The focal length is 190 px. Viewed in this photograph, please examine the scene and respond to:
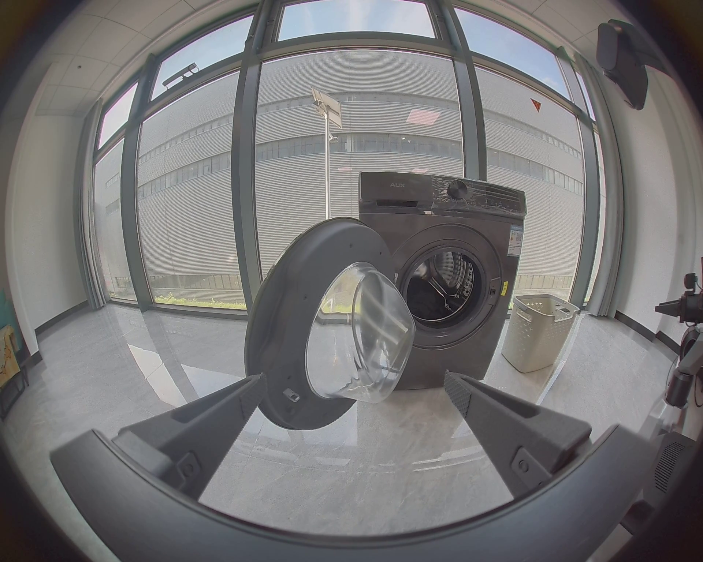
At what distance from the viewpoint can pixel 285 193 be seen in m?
1.126

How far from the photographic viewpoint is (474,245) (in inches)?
21.51

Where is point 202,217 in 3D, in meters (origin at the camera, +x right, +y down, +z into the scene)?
(-1.116, -0.470, 1.175)

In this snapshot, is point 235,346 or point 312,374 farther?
point 235,346

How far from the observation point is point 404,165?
1.039m

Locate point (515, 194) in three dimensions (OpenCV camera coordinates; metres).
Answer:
(0.553, -0.287, 0.481)

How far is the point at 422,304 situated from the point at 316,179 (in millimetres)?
948

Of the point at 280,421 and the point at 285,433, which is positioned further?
the point at 285,433

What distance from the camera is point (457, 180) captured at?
0.487 meters

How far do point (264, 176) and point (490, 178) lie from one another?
57.47 inches

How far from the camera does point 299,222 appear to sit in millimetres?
1180

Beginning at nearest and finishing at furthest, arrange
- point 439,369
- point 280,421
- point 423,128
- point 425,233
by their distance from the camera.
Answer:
point 280,421 < point 425,233 < point 439,369 < point 423,128

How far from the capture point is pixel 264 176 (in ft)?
3.598

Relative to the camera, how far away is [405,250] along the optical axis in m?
0.560

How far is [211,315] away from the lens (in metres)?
1.345

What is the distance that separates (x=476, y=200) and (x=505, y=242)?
184mm

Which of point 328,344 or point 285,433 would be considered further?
point 285,433

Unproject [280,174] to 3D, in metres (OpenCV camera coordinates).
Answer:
(-0.453, -0.681, 1.089)

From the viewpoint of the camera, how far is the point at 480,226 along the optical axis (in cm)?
51.9

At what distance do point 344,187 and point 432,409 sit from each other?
1.236 metres

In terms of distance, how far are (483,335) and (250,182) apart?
1.513 meters

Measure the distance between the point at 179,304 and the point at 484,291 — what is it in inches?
89.54

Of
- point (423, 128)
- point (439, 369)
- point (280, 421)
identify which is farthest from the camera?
point (423, 128)
